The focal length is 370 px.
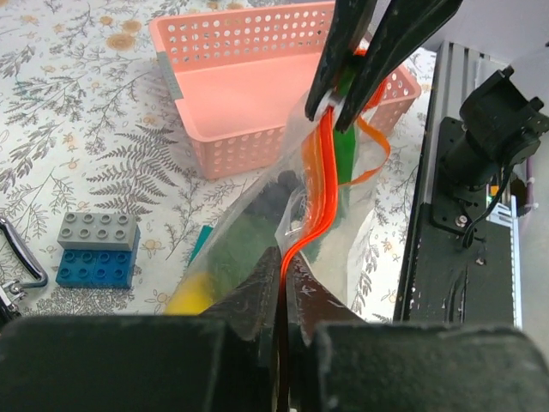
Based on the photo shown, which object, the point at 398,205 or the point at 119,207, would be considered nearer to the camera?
the point at 119,207

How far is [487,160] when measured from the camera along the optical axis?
0.428 m

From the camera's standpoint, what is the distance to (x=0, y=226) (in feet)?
1.233

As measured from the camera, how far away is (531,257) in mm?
445

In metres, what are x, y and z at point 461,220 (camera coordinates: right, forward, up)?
(0.233, 0.447, -0.018)

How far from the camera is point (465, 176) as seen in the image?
46.2cm

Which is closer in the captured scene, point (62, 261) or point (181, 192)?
point (62, 261)

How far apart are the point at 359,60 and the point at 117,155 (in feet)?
1.255

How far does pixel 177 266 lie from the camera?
0.387m

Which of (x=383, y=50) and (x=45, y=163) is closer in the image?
(x=383, y=50)

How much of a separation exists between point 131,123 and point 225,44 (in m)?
0.172

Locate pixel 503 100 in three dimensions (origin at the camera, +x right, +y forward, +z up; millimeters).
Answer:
(242, 378, 111)

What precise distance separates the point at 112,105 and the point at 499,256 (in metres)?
0.525

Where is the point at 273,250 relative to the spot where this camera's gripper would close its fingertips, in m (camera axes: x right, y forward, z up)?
(-0.004, -0.014, 0.004)

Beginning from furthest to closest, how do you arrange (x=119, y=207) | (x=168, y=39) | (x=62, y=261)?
1. (x=168, y=39)
2. (x=119, y=207)
3. (x=62, y=261)

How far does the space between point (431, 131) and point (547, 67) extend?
0.665 ft

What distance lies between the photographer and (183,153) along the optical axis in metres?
0.464

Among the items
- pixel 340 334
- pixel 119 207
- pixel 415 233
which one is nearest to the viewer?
pixel 340 334

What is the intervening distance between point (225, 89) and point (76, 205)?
250mm

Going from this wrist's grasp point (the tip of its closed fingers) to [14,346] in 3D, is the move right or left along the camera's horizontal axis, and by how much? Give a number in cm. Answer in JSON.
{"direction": "left", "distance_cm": 2.6}

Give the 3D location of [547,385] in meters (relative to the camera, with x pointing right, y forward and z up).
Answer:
(0.023, 0.029, -0.015)

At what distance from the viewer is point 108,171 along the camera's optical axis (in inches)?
17.16

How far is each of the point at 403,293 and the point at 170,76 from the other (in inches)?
13.86

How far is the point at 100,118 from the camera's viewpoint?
18.69 inches

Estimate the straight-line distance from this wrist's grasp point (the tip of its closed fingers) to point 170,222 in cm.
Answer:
28.8

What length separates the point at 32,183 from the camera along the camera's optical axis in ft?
1.364

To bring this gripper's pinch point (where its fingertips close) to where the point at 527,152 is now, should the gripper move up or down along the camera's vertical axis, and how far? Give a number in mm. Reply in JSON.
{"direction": "up", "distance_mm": 77}
